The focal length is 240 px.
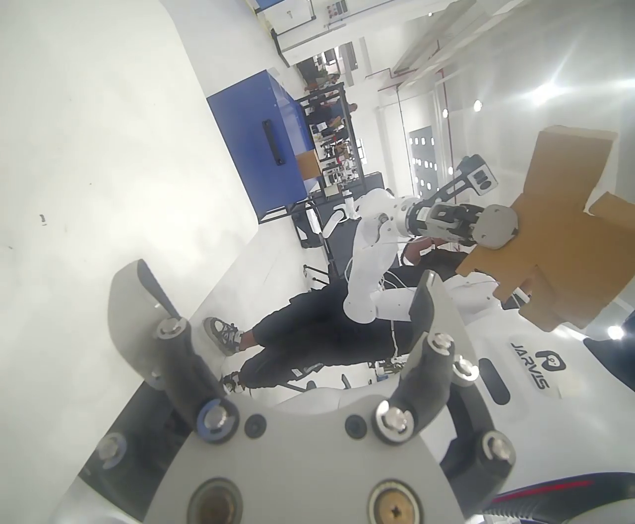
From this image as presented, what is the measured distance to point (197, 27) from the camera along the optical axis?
203.9 centimetres

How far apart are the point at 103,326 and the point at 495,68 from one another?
22.534 ft

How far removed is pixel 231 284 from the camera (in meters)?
1.76

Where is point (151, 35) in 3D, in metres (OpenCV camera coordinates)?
(-0.321, -0.462, 0.441)

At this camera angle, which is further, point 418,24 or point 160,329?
point 418,24

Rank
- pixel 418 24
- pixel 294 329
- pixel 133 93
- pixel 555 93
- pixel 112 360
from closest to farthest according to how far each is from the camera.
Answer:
1. pixel 112 360
2. pixel 133 93
3. pixel 294 329
4. pixel 555 93
5. pixel 418 24

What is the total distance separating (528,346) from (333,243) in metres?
3.70

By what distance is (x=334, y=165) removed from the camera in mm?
5273

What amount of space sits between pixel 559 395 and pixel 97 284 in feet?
1.85

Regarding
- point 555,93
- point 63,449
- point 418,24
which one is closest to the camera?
point 63,449

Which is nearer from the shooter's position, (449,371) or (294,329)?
(449,371)

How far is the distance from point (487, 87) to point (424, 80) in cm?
227.4

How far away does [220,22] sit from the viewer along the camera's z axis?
8.436ft

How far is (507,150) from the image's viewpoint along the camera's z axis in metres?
4.56

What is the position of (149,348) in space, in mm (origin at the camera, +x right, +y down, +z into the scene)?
(-49, 27, 72)

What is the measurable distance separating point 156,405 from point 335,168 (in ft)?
18.56

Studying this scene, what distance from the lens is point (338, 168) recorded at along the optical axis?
206.56 inches

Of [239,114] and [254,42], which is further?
[254,42]

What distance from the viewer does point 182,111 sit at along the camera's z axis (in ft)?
1.63

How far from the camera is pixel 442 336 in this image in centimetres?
8.4

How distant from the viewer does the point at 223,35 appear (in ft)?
8.48

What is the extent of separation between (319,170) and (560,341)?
77.1cm

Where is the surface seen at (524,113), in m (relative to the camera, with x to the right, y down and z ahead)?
(3.974, -2.721, 4.020)
